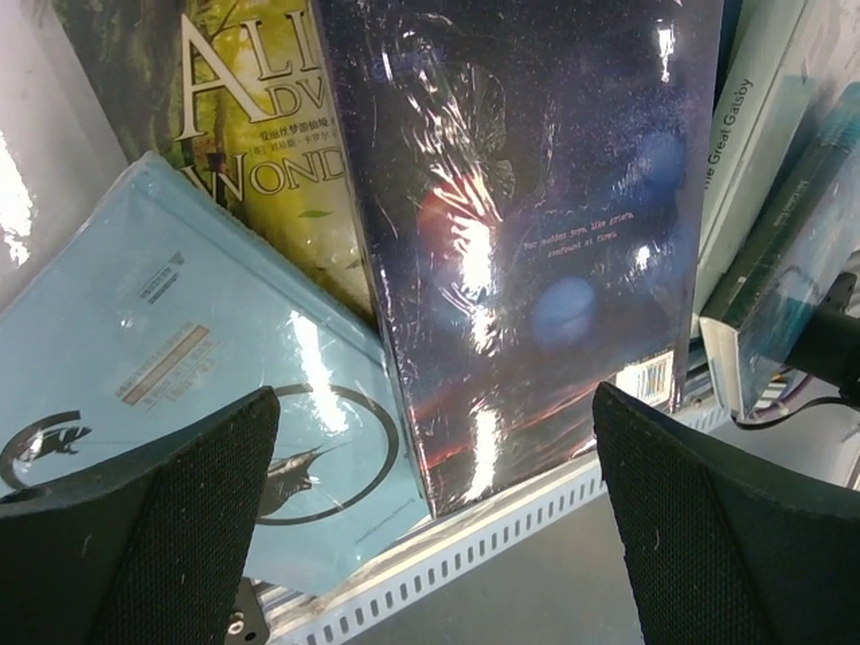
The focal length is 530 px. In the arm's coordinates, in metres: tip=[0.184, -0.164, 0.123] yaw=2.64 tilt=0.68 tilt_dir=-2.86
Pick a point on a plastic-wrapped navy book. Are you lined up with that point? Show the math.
Plastic-wrapped navy book: pixel (527, 137)
Going straight down, the gripper lands at: (338, 306)
Error right in the image ~ 0.060 m
Error up in the image ~ 0.064 m
Image right, in the arm's axes = (cos(yaw), sin(yaw)) = (cos(2.64), sin(2.64)) = (-0.877, 0.481)
Image up, in the arm's axes = (-sin(yaw), cos(yaw)) = (-0.481, -0.877)
Move = error right * image right + error up * image up = 0.060 * (-0.877, 0.481) + 0.064 * (-0.481, -0.877) = (-0.083, -0.027) m
New position = tip + move = (0.184, -0.164) + (-0.083, -0.027) = (0.101, -0.191) m
Distance to move = sqrt((-0.083)**2 + (-0.027)**2) = 0.087 m
Lined up (within 0.02 m)? 0.087 >= 0.02, so no
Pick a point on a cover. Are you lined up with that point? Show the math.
Cover: pixel (212, 83)
Going straight down, the gripper lands at: (338, 306)
Error right in the image ~ -0.032 m
Error up in the image ~ 0.081 m
Image right, in the arm's axes = (cos(yaw), sin(yaw)) = (cos(2.64), sin(2.64)) = (-0.877, 0.481)
Image up, in the arm's axes = (-sin(yaw), cos(yaw)) = (-0.481, -0.877)
Move = error right * image right + error up * image up = -0.032 * (-0.877, 0.481) + 0.081 * (-0.481, -0.877) = (-0.011, -0.086) m
New position = tip + move = (0.184, -0.164) + (-0.011, -0.086) = (0.173, -0.250) m
Distance to move = sqrt((-0.011)**2 + (-0.086)**2) = 0.087 m
Lined up (within 0.02 m)? 0.087 >= 0.02, so no
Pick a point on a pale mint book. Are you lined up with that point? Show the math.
Pale mint book: pixel (165, 312)
Going straight down, the gripper lands at: (338, 306)
Error right in the image ~ -0.060 m
Error up in the image ~ 0.008 m
Image right, in the arm's axes = (cos(yaw), sin(yaw)) = (cos(2.64), sin(2.64)) = (-0.877, 0.481)
Image up, in the arm's axes = (-sin(yaw), cos(yaw)) = (-0.481, -0.877)
Move = error right * image right + error up * image up = -0.060 * (-0.877, 0.481) + 0.008 * (-0.481, -0.877) = (0.049, -0.036) m
New position = tip + move = (0.184, -0.164) + (0.049, -0.036) = (0.233, -0.200) m
Distance to move = sqrt(0.049**2 + (-0.036)**2) = 0.061 m
Lined up (within 0.02 m)? 0.061 >= 0.02, so no
